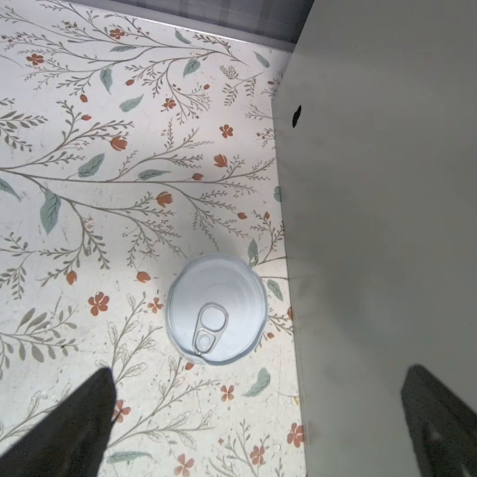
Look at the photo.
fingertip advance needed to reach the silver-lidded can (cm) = 11
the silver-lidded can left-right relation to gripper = left
